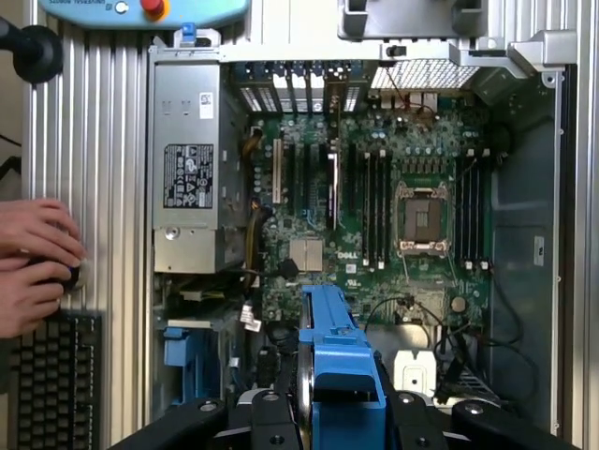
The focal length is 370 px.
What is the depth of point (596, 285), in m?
0.508
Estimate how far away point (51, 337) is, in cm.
52.2
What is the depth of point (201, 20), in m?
0.491
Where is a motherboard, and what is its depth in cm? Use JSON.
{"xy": [377, 194], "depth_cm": 50.0}
